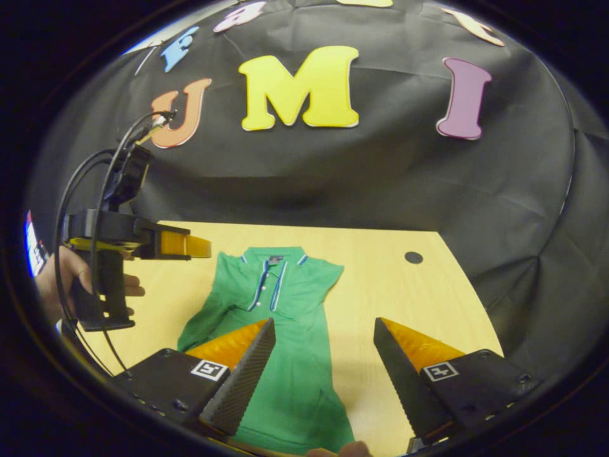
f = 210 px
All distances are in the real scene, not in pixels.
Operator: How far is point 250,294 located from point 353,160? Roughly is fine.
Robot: 460 mm
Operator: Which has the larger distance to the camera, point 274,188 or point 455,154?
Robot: point 274,188
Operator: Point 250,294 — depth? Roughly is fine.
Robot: 403 mm
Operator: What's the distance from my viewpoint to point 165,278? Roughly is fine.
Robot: 442 mm
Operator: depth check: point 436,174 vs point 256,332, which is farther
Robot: point 436,174
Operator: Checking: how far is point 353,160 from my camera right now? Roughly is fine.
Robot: 518 mm
